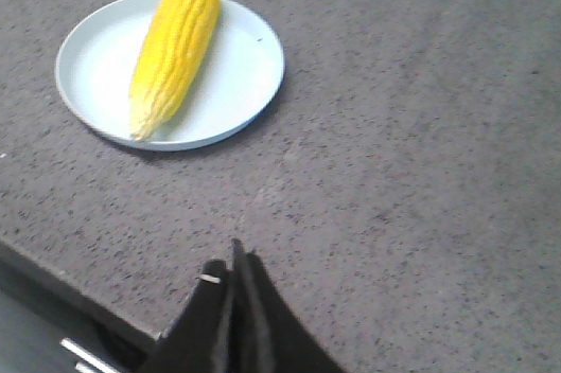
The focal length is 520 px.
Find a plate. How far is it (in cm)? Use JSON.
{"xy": [240, 76], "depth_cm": 44.3}
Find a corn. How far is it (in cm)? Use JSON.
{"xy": [185, 18], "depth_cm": 41.9}
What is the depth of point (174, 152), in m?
0.393
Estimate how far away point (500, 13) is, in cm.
51.9
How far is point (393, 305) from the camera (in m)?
0.323
